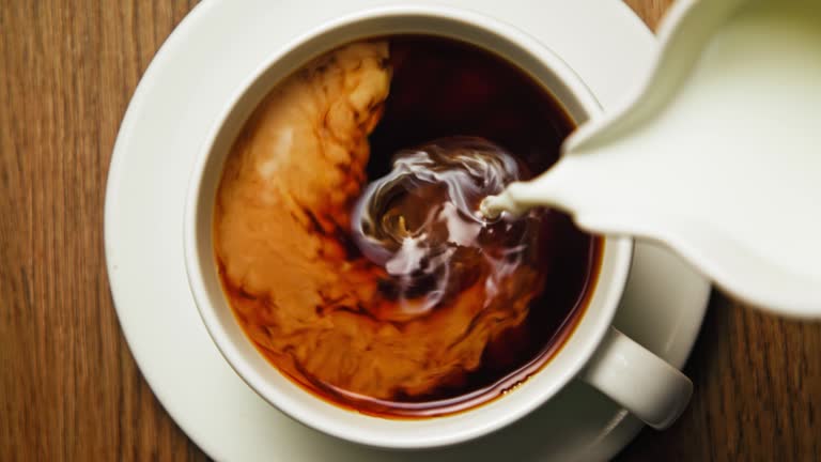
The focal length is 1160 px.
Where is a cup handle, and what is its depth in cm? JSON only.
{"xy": [638, 380], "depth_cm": 24.0}
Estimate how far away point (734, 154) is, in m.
0.21
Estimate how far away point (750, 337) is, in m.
0.29
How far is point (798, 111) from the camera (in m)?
0.21
